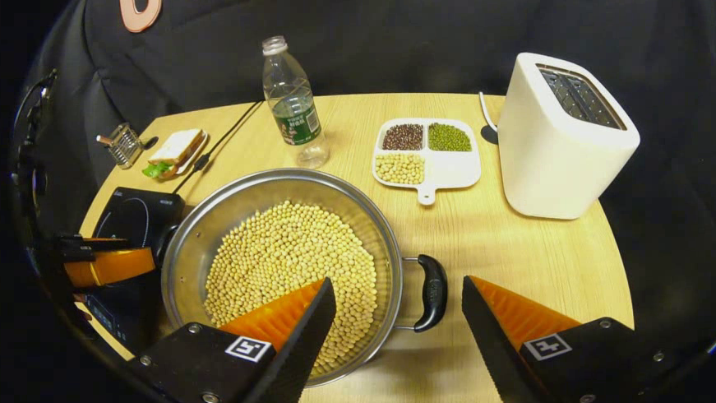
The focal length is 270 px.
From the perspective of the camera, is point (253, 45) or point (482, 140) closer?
point (482, 140)

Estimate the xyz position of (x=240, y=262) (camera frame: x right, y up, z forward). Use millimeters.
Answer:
(-145, -85, 301)

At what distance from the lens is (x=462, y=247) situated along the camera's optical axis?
11.47 inches

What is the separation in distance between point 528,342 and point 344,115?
52.1 cm

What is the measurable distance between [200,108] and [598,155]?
98.4 cm

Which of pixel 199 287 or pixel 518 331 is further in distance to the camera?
pixel 199 287

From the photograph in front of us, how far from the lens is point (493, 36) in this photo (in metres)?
0.419

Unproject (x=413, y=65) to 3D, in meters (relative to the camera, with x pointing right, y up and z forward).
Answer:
(0.117, 0.347, 0.530)

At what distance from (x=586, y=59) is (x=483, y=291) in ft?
2.187

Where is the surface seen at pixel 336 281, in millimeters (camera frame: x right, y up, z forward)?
(-24, -96, 277)

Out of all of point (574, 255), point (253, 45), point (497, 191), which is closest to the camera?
point (574, 255)

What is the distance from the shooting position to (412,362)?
0.217 meters

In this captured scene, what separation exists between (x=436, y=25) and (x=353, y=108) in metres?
0.274

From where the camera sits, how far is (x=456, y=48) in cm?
47.1

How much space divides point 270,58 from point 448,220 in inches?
12.13

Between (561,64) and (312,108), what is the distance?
35.3 cm

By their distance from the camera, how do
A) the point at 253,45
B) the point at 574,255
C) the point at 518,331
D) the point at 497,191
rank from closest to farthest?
the point at 518,331
the point at 574,255
the point at 497,191
the point at 253,45

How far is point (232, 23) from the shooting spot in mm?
471

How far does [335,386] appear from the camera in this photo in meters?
0.211

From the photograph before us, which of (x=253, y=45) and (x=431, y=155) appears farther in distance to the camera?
(x=253, y=45)

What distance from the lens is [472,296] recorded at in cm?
12.9

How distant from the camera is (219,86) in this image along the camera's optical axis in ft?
2.150

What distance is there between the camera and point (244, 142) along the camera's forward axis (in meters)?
0.514
